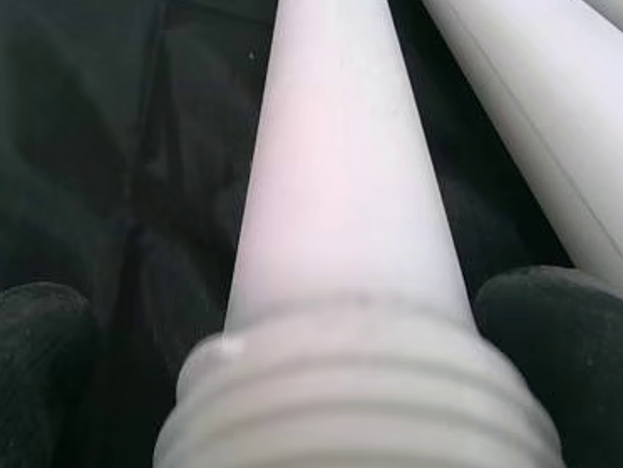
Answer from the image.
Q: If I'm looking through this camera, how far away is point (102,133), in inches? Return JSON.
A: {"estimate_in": 5.9}
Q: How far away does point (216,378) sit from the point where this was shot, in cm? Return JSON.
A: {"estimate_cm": 7.0}
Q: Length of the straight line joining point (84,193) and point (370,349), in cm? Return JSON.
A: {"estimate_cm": 8.8}
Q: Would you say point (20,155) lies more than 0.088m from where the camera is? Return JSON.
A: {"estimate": true}
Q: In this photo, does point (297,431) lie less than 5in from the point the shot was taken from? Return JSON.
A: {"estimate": true}
